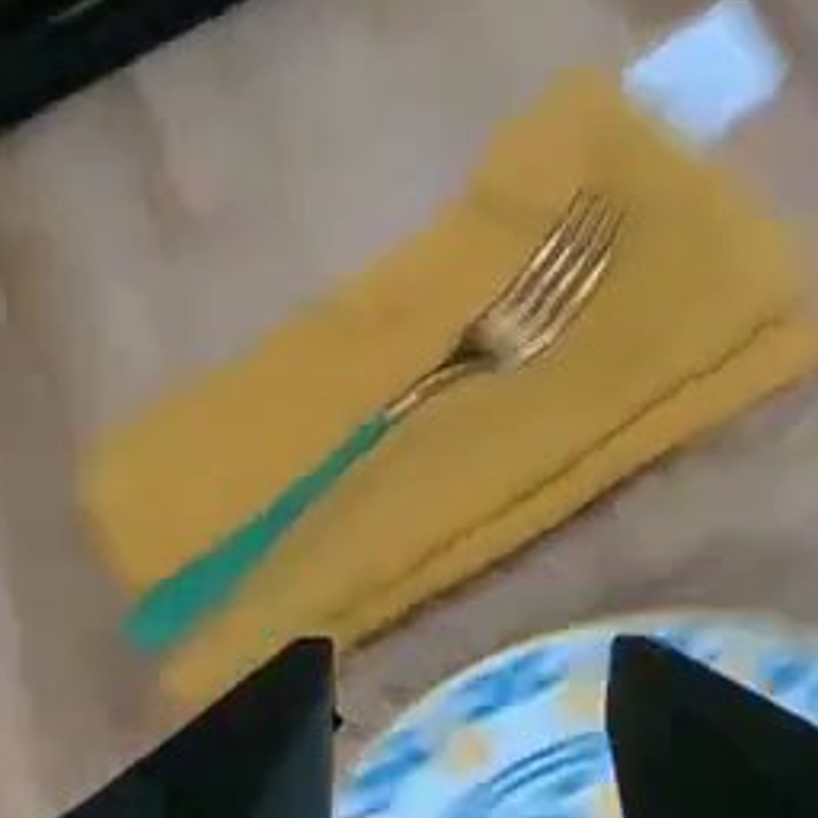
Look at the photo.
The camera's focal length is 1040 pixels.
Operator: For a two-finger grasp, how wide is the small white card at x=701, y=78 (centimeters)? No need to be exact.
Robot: 5 cm
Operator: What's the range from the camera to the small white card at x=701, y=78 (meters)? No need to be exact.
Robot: 0.37 m
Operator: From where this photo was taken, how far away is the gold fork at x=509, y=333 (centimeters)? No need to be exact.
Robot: 33 cm
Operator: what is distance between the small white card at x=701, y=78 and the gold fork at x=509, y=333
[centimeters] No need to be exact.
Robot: 13 cm
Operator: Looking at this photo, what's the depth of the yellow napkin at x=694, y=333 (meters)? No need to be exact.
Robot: 0.31 m
